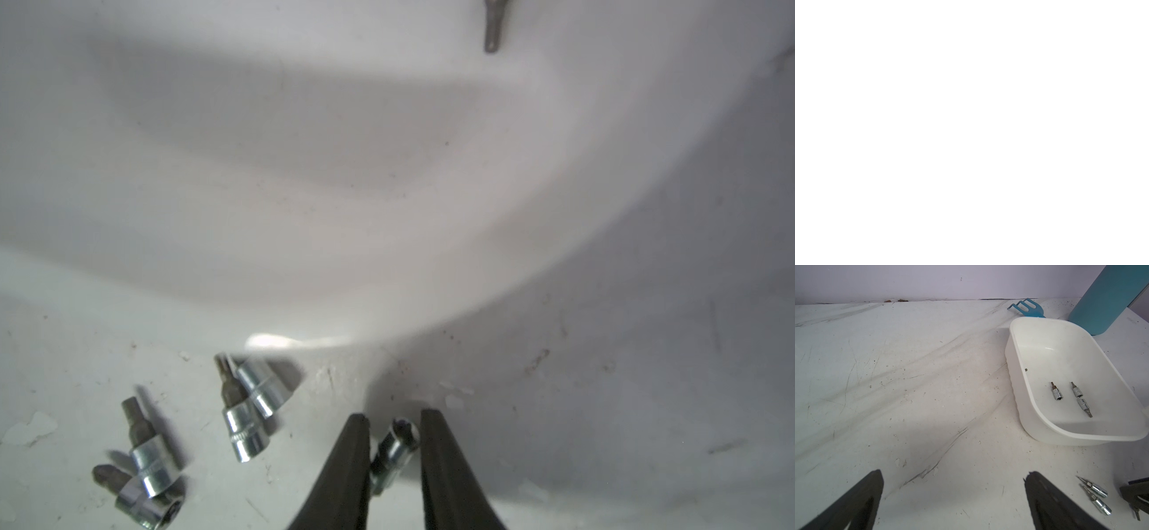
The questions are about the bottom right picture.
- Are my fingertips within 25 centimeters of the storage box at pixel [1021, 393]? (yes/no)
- yes
